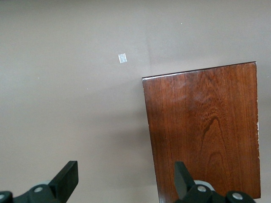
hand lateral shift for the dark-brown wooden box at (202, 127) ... 17 centimetres right
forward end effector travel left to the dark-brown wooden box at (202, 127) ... 22 centimetres
